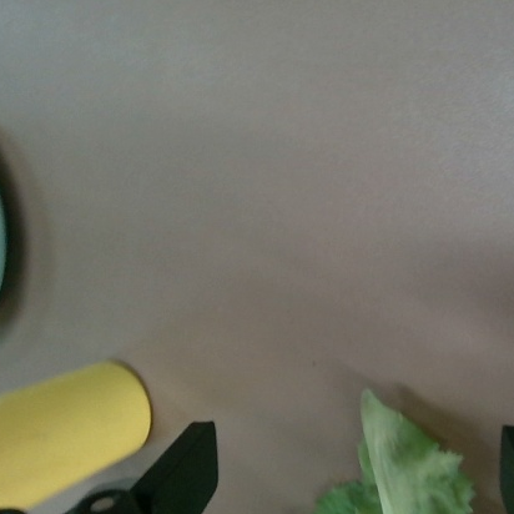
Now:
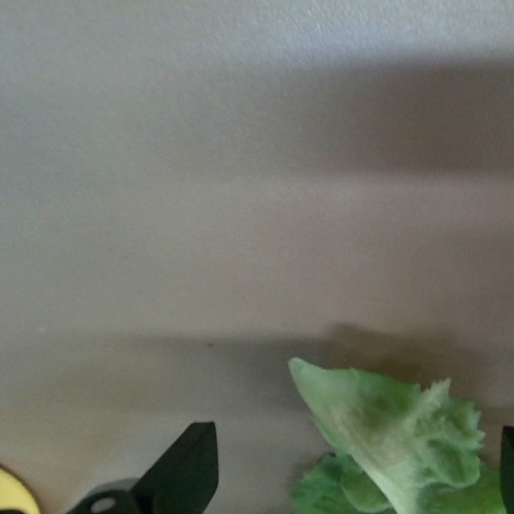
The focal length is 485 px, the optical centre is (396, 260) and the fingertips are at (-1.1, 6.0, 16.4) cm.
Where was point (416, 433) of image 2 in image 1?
[423, 484]
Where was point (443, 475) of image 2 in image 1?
out of view
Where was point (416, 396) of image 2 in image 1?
[433, 452]
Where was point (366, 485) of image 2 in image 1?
out of view
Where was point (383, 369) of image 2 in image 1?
[419, 426]
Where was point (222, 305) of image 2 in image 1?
[335, 339]
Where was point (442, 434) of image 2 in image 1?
[441, 495]
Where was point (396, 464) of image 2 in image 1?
[401, 499]
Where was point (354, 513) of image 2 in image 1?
out of view
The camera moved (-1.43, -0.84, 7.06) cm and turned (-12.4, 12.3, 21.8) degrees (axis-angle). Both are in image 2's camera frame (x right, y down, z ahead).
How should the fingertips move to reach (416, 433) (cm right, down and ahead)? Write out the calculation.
In image 1: (423, 484)
Lens distortion: small
Without the rotation = (423, 484) rotated by (12.4, -12.3, -21.8) degrees = (379, 363)
Disparity in y = 363 - 433 = -70 px
Pixels from centre = 363 - 260 = 103 px
Depth = (focal length · move down - pixels from centre · move ahead) / disparity = (485 · (-0.84) - 103 · 7.06) / (-70) = (-407.4 - 727.18) / (-70) = -1134.58 / (-70) = 16.2 cm
Right of the camera = (x - centre x) · depth / focal length = (416 - 396) · 16.2 / 485 = 0.7 cm
Down from the camera = (y - centre y) · depth / focal length = (433 - 260) · 16.2 / 485 = 5.8 cm
Offset = (right, down, depth) - fingertips = (0.7, 5.8, 16.2) - (-1.1, 6.0, 16.4) = (1.8, -0.2, -0.2) cm
Between the fingers? yes
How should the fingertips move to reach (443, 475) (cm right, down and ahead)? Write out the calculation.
In image 1: out of view, so can't triangulate
Estimated depth ≈ 17.1 cm
Right of the camera = (x - centre x) · depth / focal length = (443 - 396) · 17.1 / 485 = 1.7 cm
Down from the camera = (y - centre y) · depth / focal length = (475 - 260) · 17.1 / 485 = 7.6 cm
Offset = (right, down, depth) - fingertips = (1.7, 7.6, 17.1) - (-1.1, 6.0, 16.4) = (2.8, 1.6, 0.7) cm
Between the fingers? maybe
